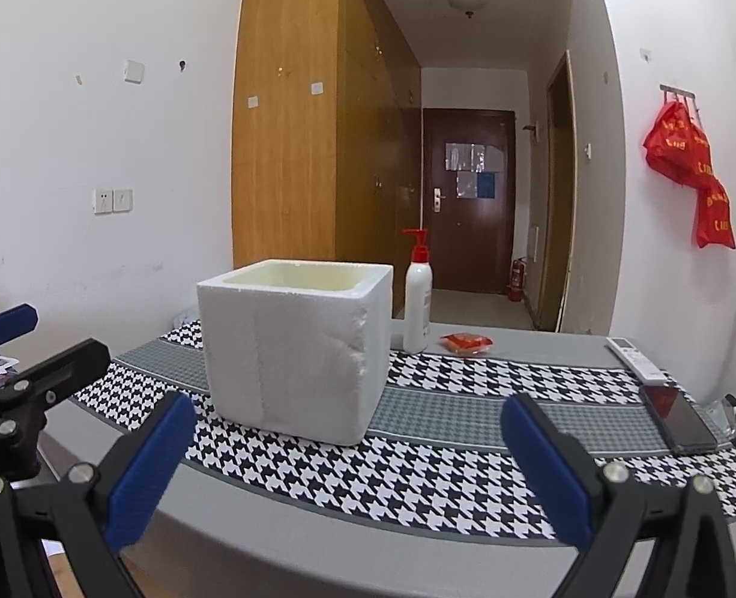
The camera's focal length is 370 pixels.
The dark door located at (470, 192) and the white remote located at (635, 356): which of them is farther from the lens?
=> the dark door
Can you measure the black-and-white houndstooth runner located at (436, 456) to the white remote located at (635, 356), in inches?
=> 17 inches
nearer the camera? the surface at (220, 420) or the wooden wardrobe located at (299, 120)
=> the surface at (220, 420)
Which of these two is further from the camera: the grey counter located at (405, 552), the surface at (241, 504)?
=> the surface at (241, 504)
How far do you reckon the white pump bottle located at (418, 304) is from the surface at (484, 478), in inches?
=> 12 inches
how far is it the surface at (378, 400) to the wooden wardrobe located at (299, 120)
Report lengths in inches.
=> 60 inches
